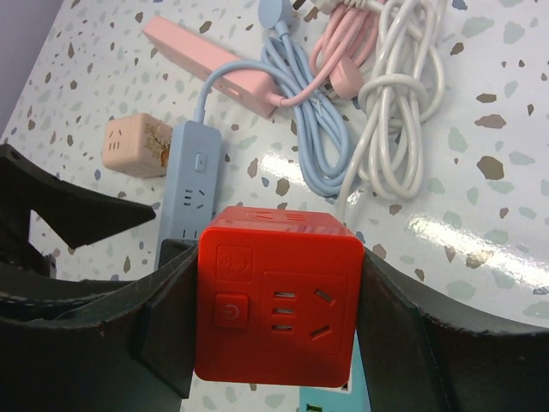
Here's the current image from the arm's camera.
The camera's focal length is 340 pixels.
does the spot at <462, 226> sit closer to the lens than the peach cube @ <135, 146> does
yes

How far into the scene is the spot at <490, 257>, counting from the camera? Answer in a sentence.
It's 25.0 centimetres away.

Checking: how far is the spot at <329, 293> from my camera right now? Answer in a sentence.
The depth is 11.9 centimetres.

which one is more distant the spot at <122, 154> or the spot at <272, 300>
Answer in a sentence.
I think the spot at <122, 154>.

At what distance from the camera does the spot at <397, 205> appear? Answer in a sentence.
The spot at <397, 205> sits about 28.4 centimetres away.

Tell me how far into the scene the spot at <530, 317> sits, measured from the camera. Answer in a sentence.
The camera is 23.4 centimetres from the spot at <530, 317>.

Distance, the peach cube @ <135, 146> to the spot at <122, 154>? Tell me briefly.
About 2.0 centimetres.

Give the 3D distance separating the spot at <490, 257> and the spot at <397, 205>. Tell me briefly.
Somewhere around 7.8 centimetres.

